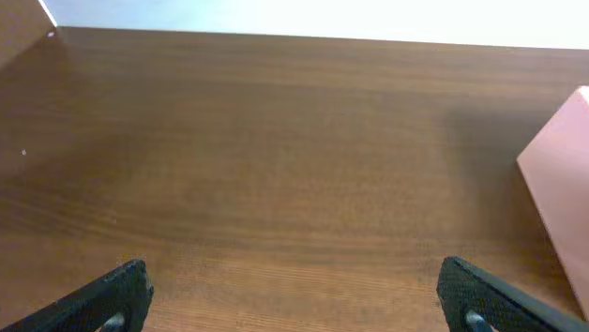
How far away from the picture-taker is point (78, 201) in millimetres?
341

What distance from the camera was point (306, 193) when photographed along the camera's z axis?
0.339 m

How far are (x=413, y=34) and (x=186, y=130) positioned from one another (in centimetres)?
41.8

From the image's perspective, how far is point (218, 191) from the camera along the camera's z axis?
0.344m

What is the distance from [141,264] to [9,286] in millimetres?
299

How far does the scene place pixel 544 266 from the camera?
279 millimetres

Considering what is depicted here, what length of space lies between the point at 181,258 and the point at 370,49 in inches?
17.49

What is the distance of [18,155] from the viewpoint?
388 millimetres

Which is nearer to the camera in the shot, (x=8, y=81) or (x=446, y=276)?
(x=446, y=276)

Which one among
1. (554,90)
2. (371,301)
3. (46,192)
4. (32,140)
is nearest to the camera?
(371,301)

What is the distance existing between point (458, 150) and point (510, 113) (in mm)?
118

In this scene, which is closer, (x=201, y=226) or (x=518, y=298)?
(x=518, y=298)

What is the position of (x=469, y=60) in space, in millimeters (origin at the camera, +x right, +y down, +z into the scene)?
(290, -175, 498)

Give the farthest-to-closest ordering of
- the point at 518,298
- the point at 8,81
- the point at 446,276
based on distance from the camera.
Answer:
the point at 8,81 → the point at 446,276 → the point at 518,298

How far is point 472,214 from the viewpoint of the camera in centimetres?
31.6

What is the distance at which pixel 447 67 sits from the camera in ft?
1.593

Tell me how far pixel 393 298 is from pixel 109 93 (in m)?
0.480

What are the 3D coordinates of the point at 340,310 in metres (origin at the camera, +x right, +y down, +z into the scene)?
(0.040, 0.125, 0.260)

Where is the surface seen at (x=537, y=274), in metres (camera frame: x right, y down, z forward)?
(0.225, 0.100, 0.274)

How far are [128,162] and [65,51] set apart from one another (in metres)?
0.340

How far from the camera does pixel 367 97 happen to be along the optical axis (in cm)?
44.3

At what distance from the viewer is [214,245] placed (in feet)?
0.993

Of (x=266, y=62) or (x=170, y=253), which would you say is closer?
(x=170, y=253)
